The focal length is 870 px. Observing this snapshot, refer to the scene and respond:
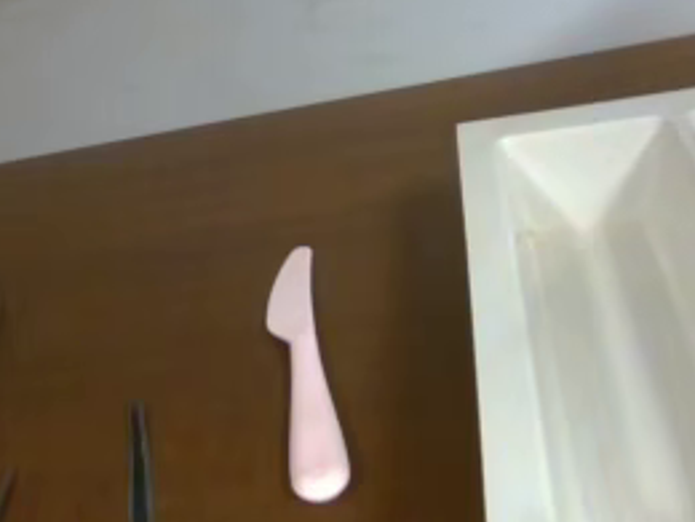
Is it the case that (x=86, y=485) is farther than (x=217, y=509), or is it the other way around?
(x=86, y=485)

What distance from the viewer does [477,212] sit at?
343 millimetres

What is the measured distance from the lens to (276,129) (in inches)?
22.79

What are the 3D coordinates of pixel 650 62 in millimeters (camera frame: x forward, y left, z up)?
(546, -179, 117)

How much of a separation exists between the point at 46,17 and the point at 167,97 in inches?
3.77

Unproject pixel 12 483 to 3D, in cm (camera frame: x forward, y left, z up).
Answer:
(34.2, 13.9, -9.2)

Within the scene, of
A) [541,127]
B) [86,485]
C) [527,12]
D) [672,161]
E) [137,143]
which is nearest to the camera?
[86,485]

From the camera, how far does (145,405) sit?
36.8 cm

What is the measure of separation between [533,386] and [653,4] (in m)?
0.38

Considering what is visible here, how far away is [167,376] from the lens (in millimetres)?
383

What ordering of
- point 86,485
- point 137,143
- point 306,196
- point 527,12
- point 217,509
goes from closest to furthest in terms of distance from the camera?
1. point 217,509
2. point 86,485
3. point 306,196
4. point 527,12
5. point 137,143

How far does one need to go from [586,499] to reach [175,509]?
0.475 ft

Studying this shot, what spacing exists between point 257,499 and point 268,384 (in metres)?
0.06

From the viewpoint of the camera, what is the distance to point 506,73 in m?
0.57

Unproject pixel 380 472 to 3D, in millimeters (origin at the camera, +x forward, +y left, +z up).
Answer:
(313, -11, -76)

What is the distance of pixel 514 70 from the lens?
57.7 centimetres

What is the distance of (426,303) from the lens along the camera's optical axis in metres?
0.39

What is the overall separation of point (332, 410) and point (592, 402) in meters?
0.10

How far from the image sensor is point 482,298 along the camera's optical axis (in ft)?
0.97

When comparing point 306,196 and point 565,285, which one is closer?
point 565,285

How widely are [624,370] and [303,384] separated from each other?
0.403 feet

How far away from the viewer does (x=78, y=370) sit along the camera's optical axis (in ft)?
1.30
